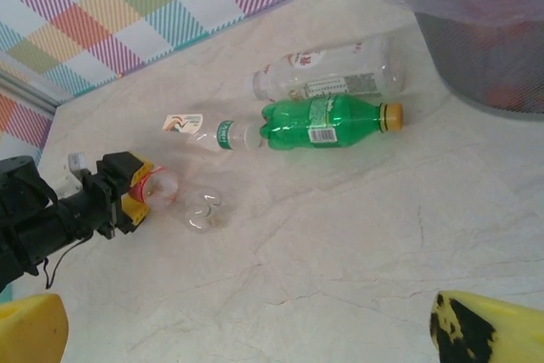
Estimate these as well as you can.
Measuring the gap starting at the gripper and ending at the green bottle at (327, 120), which direction would the ruler point, from the camera's view, right or left?
Options: left | right
right
If this camera image were flipped horizontally once, which side of the green bottle at (327, 120) would the small crushed bottle at (203, 129) be on: right or left?
Options: left | right
right
If the gripper is at the image centre, which way, right or left, must it move in the image to get away from the bin at (484, 55)?
Options: left | right
left
In a left-to-right scan of the image, is the bin at (484, 55) met after or before the midpoint?
Options: after | before
after
